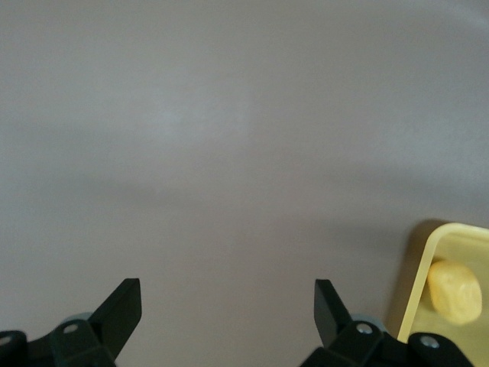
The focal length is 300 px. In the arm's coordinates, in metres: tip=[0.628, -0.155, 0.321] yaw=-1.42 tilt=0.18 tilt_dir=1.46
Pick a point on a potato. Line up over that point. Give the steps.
Potato: at (455, 293)
Spot straight below the gripper: (275, 216)
Offset right in the image ≈ 0.258 m
Offset up in the image ≈ -0.107 m
Image right, in the arm's axes = (cos(yaw), sin(yaw)) = (cos(-1.42), sin(-1.42)) = (0.150, -0.989)
Image up, in the arm's axes = (-sin(yaw), cos(yaw)) = (0.989, 0.150)
Move = offset right × image right + offset up × image up = 0.258 × (0.150, -0.989) + (-0.107) × (0.989, 0.150) = (-0.067, -0.271) m
Target = tip + move = (0.628, -0.155) + (-0.067, -0.271) = (0.561, -0.426) m
Length of the move = √((-0.067)² + (-0.271)²) = 0.279 m
Lined up before moving (within 0.02 m)? 0.279 ≥ 0.02, so no
